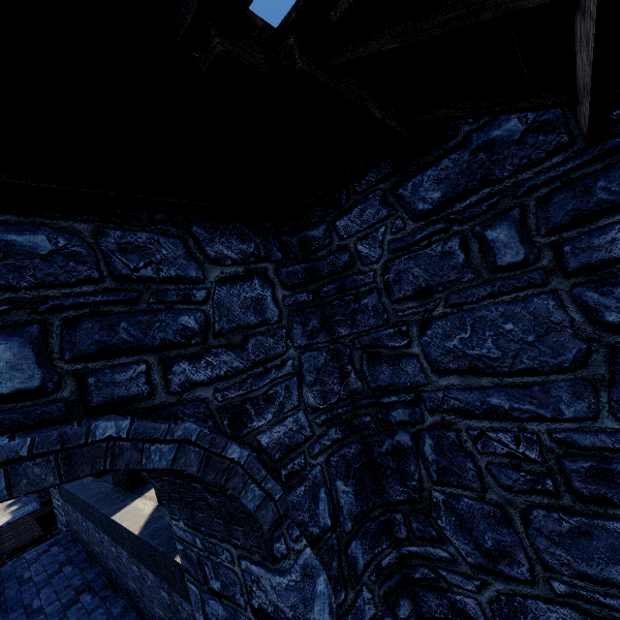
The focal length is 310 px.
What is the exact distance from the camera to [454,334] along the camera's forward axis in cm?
288

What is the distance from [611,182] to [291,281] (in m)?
2.76

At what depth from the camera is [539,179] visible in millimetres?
2318

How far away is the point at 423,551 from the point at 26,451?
12.5ft

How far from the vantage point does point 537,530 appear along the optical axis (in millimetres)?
2680

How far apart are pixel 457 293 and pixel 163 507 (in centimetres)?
635

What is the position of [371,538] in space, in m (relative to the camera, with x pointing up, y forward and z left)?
(-2.52, 3.42, -0.68)

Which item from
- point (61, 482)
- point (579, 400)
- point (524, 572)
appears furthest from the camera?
point (524, 572)

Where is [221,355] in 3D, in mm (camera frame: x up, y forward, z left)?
(-396, 2725, 779)

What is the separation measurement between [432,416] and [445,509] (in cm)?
100

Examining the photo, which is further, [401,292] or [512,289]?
[401,292]

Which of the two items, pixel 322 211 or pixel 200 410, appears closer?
pixel 200 410

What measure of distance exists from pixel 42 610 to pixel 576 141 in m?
11.7

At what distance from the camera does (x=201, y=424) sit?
8.00 ft

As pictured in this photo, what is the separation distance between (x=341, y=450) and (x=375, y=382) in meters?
0.85

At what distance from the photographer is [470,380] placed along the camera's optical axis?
285 centimetres

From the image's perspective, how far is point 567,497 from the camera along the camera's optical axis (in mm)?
2502

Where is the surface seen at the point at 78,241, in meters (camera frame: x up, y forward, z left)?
(0.48, 2.17, 1.62)

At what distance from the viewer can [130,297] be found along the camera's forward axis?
7.59ft

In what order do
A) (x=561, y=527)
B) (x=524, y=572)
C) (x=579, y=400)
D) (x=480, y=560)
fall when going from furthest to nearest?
1. (x=480, y=560)
2. (x=524, y=572)
3. (x=561, y=527)
4. (x=579, y=400)

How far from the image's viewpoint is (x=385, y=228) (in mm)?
3166

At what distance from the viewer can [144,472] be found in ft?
11.7

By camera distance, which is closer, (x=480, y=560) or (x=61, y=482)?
(x=61, y=482)
